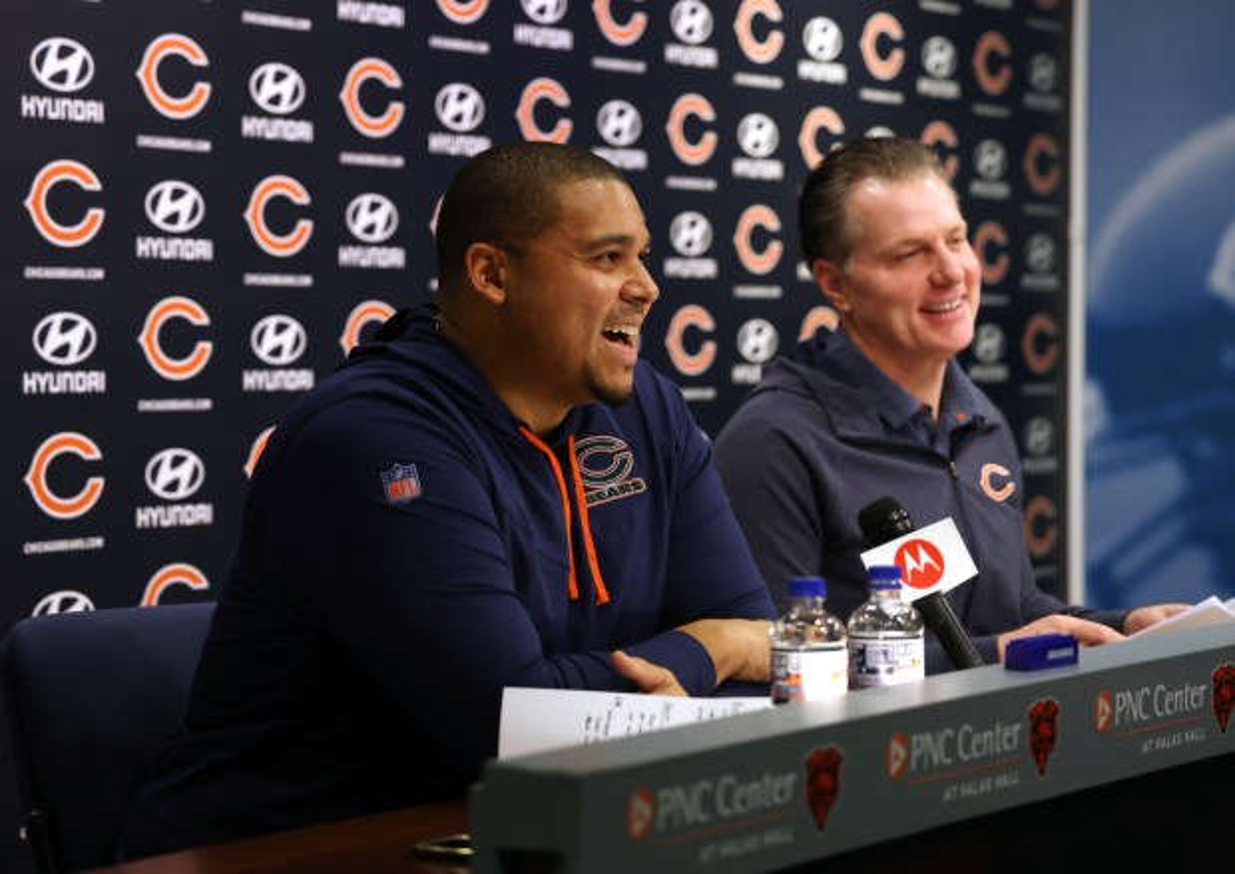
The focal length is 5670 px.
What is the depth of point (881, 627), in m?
4.99
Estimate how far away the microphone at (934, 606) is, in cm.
506.2
